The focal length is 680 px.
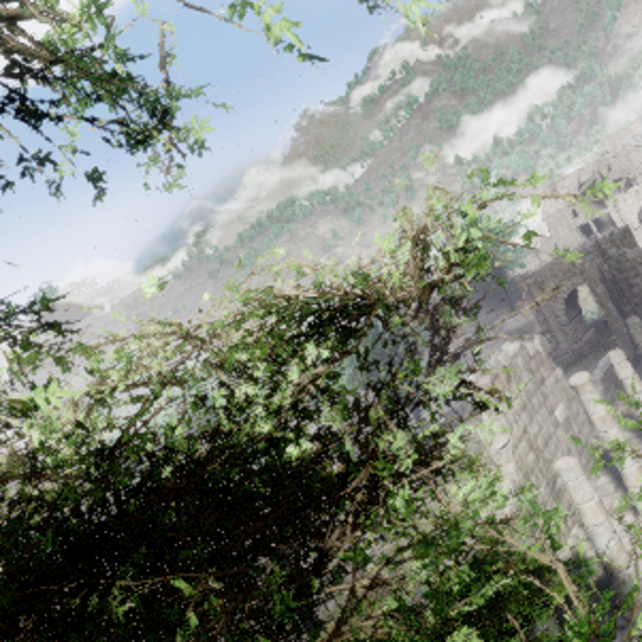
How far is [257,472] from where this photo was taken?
5.23m

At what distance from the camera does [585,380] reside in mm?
16988

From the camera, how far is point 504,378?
772 inches

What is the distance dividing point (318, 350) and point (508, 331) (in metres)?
69.1

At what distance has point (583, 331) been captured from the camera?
43.6 meters

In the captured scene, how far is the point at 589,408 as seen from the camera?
56.2ft

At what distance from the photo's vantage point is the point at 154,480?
589 centimetres

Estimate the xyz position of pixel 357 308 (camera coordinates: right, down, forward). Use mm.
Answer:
(278, -110, 4800)

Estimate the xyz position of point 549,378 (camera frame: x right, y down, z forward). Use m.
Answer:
(7.47, 1.80, 21.86)

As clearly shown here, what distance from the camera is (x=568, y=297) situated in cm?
4253

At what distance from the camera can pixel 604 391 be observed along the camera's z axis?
25.3 meters

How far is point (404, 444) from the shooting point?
3.17m

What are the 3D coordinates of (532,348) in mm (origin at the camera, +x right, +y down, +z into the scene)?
(6828, 830, 21502)
